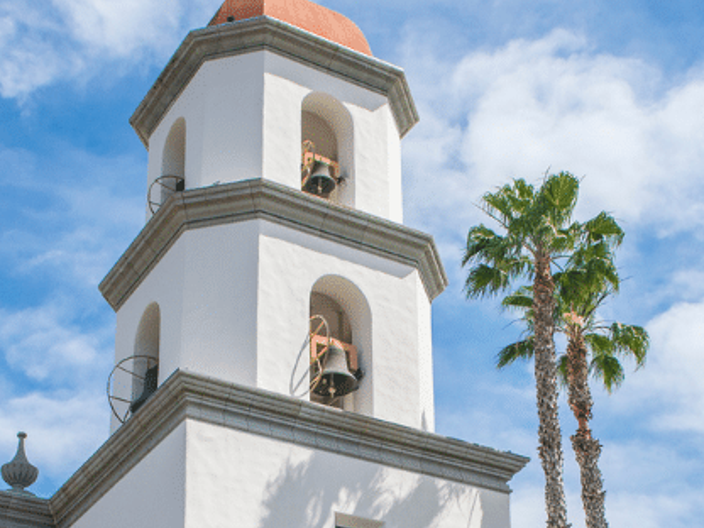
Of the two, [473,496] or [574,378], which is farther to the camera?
[574,378]

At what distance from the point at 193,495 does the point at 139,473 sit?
4.45 feet

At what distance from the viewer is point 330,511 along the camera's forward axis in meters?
16.2

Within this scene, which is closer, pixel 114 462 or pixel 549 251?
pixel 114 462

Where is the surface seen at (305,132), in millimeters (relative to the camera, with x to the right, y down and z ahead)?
(-566, -1595, 19563)

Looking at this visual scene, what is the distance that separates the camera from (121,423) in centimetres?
1757

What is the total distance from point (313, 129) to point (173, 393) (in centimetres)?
501

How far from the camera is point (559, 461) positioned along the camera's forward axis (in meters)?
19.7

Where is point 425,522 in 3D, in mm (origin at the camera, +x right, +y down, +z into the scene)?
(765, 2681, 16722)

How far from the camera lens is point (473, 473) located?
17325 mm

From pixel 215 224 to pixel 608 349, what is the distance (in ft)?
22.3

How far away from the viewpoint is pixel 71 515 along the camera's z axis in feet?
59.7

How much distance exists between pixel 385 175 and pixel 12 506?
5.73 m

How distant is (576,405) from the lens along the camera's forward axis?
20857 mm

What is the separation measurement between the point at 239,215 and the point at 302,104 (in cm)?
217

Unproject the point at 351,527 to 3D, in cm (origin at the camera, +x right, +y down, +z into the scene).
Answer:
(-1, 268, 1638)

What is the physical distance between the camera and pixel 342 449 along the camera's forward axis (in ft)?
54.2

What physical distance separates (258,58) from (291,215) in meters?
2.22

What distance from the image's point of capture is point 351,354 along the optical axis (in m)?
17.6

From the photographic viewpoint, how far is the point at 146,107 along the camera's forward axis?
20.1m
